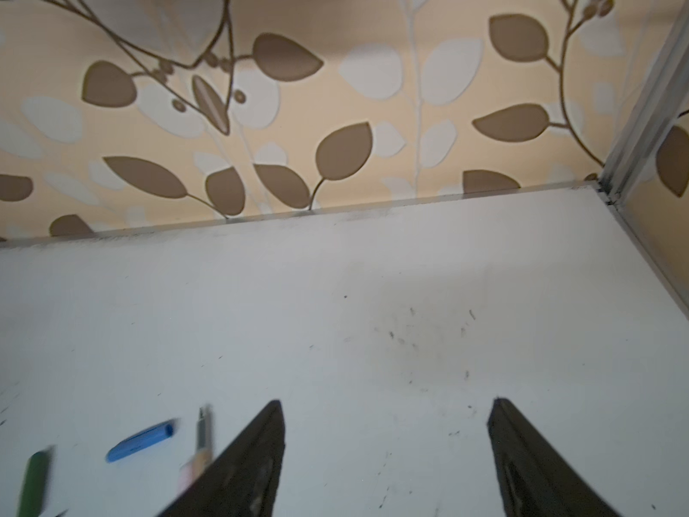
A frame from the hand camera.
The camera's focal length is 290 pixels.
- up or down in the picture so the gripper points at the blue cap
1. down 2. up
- 1.
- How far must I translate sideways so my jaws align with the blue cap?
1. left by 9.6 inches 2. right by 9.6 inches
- 1.
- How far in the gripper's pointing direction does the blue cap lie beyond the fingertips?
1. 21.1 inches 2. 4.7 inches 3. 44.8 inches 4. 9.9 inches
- 2.
